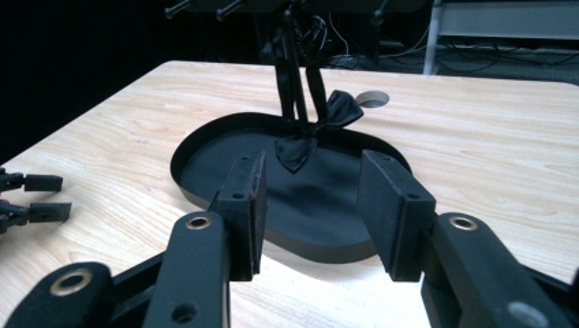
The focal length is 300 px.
Can you see whether the point at x=303, y=267 or the point at x=47, y=293 is farther from the camera?
[A] the point at x=47, y=293
[B] the point at x=303, y=267
B
What depth would a depth sensor at the camera report for the point at x=292, y=118?
[A] 1.19 metres
[B] 0.59 metres
[C] 0.14 metres
[D] 0.29 metres
D
If you measured from the camera, would the point at x=269, y=253 or the point at x=306, y=312 be closer?
[A] the point at x=306, y=312
[B] the point at x=269, y=253
A
If I'm looking through this camera, how far away is the point at x=403, y=239?
[A] 0.12 metres
[B] 0.08 metres
B
Is the point at x=277, y=274 less than 0.16 metres away from where the picture was taken?
[A] No
[B] Yes
A
What is the Euclidean distance between the point at x=303, y=267 and the point at x=269, y=253?
[A] 0.04 metres
[B] 0.07 metres
A
Estimate, in the real 3D scene, the distance from the point at x=292, y=118 to the point at x=403, y=239.
[A] 0.22 metres
[B] 0.53 metres
[C] 0.14 metres
[D] 0.34 metres
A
